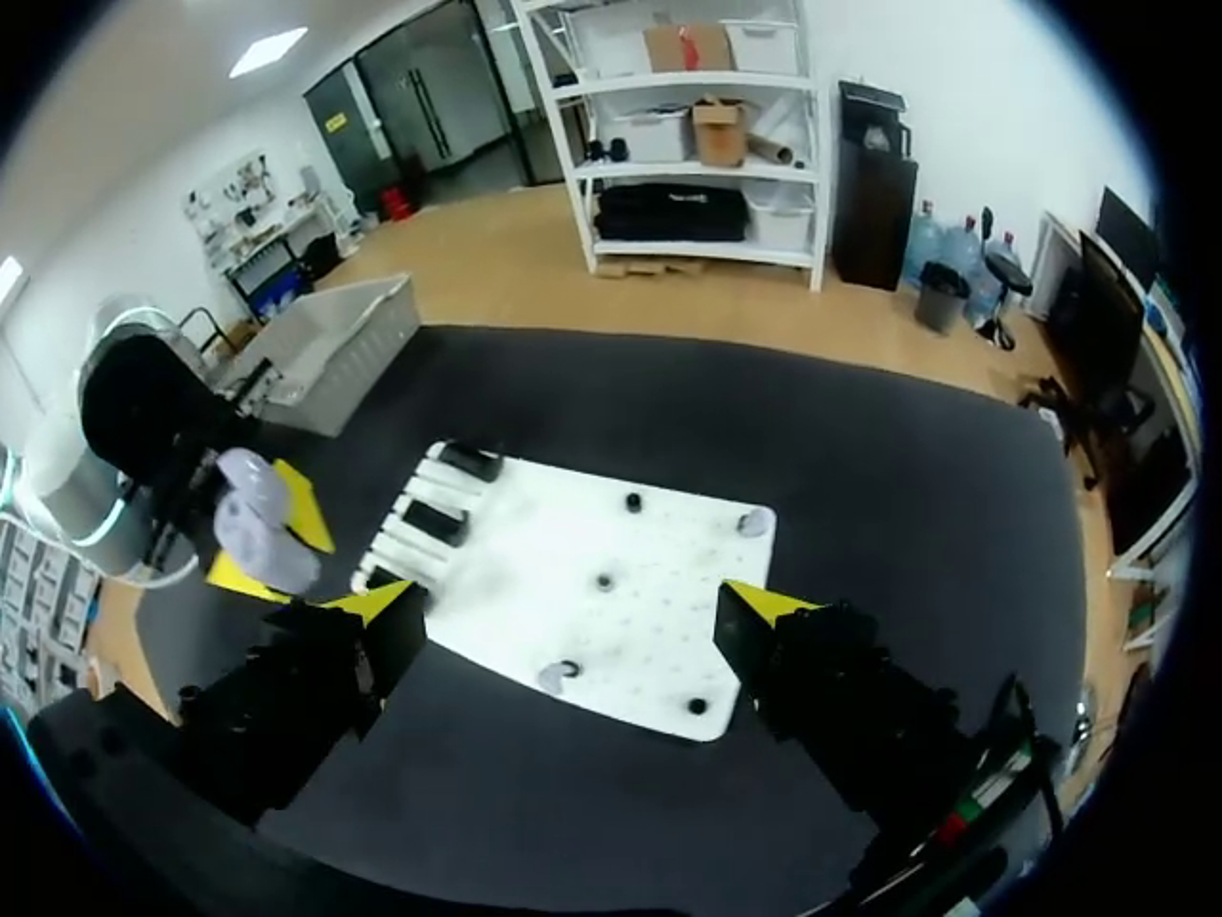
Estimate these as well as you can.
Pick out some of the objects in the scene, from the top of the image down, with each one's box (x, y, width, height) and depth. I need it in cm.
cardboard box: [693, 96, 54, 72], 111.7 cm
white storage box: [603, 107, 92, 55], 126.6 cm
white metal shelf: [575, 157, 244, 28], 122.7 cm
white storage box: [743, 181, 70, 71], 137.9 cm
white metal shelf: [594, 241, 219, 26], 157.1 cm
white storage box: [225, 275, 195, 162], 57.6 cm
white perforated board: [353, 458, 422, 283], 25.3 cm

